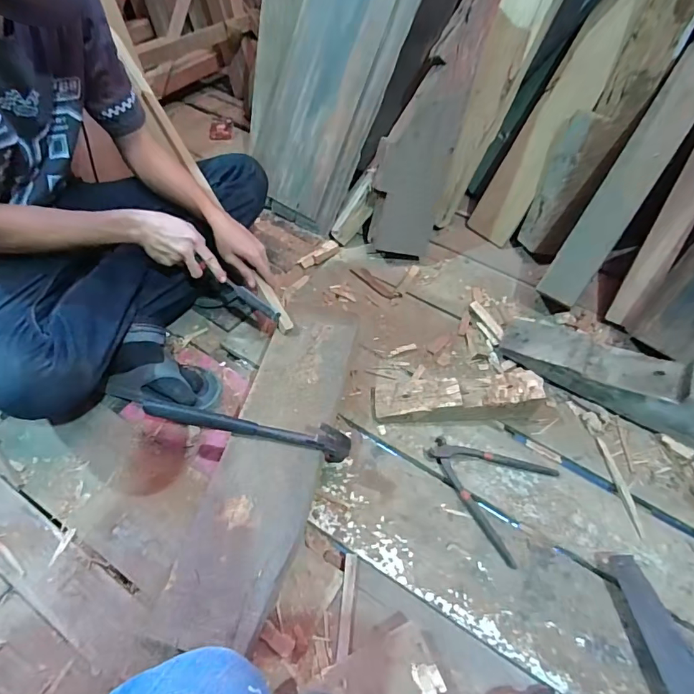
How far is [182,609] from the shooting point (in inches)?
21.94

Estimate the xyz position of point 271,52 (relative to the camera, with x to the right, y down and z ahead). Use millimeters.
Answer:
(-182, -710, 1076)

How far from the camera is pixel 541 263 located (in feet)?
3.492

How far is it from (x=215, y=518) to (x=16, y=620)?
31.3 centimetres

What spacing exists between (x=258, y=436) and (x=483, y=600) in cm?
41.2

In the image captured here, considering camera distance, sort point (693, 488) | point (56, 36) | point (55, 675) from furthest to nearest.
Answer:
point (693, 488) → point (56, 36) → point (55, 675)

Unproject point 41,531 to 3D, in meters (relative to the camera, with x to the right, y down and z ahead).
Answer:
(-0.469, 0.283, 0.686)

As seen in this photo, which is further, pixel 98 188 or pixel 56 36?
pixel 98 188

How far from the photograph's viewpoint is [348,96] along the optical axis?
1.008 m

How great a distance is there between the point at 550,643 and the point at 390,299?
669 millimetres

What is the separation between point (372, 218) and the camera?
1.058m

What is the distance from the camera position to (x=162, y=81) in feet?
4.496

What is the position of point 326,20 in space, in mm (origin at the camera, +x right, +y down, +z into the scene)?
(-45, -727, 997)

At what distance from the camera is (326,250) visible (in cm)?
108.2

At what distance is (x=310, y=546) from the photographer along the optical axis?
70.8cm

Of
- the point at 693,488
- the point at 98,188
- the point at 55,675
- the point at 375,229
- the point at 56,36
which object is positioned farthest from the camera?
the point at 375,229

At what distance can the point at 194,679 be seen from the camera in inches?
10.57

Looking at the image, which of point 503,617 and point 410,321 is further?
point 410,321

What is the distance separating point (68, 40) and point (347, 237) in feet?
2.061

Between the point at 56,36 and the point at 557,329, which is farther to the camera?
the point at 557,329

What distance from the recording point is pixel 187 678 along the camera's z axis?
0.885 feet

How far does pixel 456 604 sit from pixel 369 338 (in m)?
0.498

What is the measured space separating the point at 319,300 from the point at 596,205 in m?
0.601
